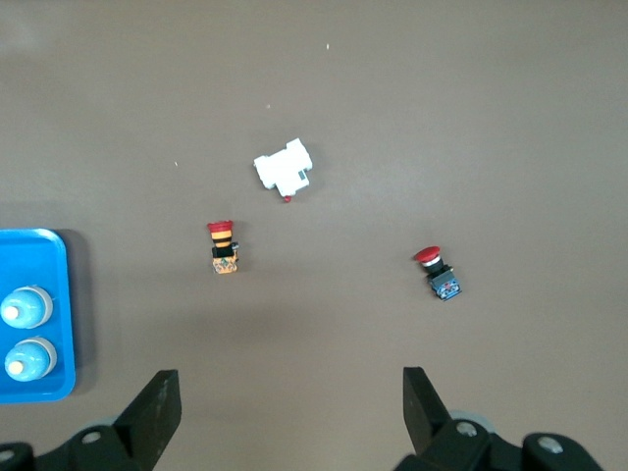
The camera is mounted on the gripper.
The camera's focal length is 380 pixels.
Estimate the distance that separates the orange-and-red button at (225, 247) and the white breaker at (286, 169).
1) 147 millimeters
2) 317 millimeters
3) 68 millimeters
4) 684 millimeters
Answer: 1
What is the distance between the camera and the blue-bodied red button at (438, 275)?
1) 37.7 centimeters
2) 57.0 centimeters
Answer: 2
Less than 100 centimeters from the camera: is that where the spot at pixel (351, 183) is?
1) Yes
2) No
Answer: 1
